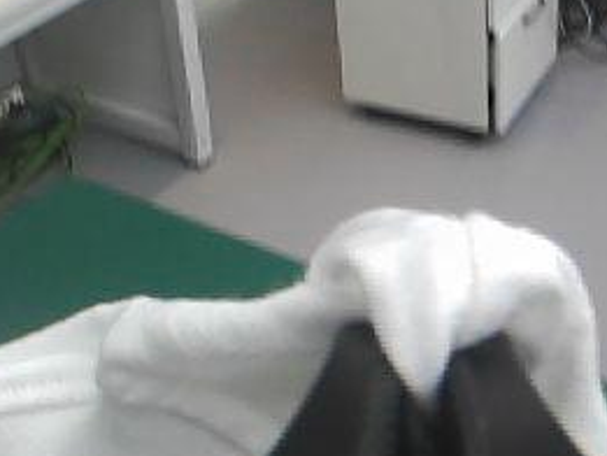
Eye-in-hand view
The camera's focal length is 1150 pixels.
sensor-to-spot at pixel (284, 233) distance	2.48 metres
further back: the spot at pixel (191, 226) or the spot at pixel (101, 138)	The spot at pixel (101, 138)
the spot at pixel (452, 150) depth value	2.71 metres
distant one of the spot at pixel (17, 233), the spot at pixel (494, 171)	The spot at pixel (494, 171)
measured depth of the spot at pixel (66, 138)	2.81 metres
